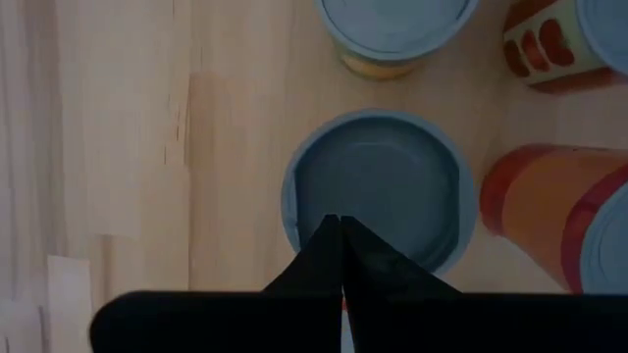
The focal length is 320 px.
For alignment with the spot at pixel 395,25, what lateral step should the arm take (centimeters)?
Right by 2.3 centimeters.
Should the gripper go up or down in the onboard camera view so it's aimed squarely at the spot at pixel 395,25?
Up.
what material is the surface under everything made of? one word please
wood
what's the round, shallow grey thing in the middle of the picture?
an empty dish
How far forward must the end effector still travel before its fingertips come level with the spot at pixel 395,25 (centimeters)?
Approx. 4.9 centimeters.
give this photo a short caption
gripper above a dish and cans
